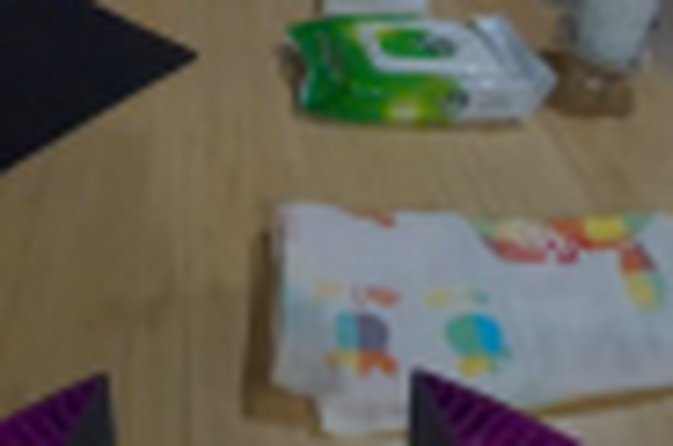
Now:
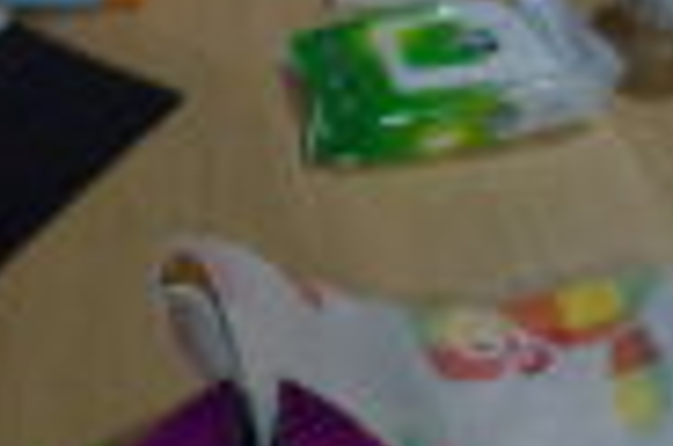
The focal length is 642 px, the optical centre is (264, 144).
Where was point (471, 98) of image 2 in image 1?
[431, 84]
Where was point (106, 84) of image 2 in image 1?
[131, 37]
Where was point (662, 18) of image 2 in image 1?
[592, 55]
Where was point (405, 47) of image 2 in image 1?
[383, 42]
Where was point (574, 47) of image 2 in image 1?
[517, 62]
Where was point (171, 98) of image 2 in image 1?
[187, 54]
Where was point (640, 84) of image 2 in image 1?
[567, 103]
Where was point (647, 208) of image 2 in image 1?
[565, 186]
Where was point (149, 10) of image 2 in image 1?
out of view
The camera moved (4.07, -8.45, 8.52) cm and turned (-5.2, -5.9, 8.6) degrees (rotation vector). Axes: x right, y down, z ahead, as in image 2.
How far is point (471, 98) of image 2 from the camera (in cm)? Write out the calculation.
Same point in image 1: (431, 84)
Lens distortion: too large to triangulate
Depth ≈ 37.4 cm
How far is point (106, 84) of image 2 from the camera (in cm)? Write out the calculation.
Same point in image 1: (131, 37)
Lens distortion: small
With the camera's turn undone = (131, 37) rotated by (5.2, 5.9, -8.6) degrees = (178, -5)
Shift in y = -5 - 84 = -89 px
Pixels from centre = -5 - 144 = -149 px
Depth = (focal length × move down - pixels from centre × move ahead) / shift = (642 × (-8.45) - (-149) × 8.52) / (-89) = (-5424.9 - (-1269.48)) / (-89) = -4155.42 / (-89) = 46.7 cm
